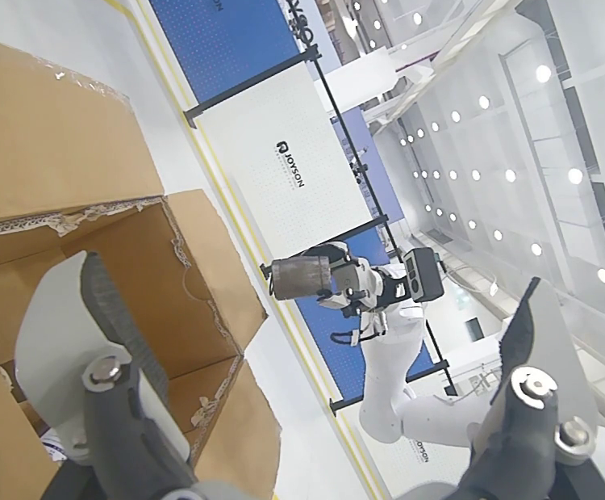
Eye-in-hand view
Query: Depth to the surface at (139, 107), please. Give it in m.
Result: Roughly 2.51 metres from the viewpoint.
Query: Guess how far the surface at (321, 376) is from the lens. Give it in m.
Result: It's roughly 3.56 metres from the lens.
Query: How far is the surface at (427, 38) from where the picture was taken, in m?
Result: It's 5.78 metres away.
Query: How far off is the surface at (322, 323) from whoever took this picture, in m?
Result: About 3.42 metres from the camera.
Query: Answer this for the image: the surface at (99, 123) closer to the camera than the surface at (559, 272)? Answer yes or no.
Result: Yes
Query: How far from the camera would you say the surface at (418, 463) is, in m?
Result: Approximately 3.53 metres.
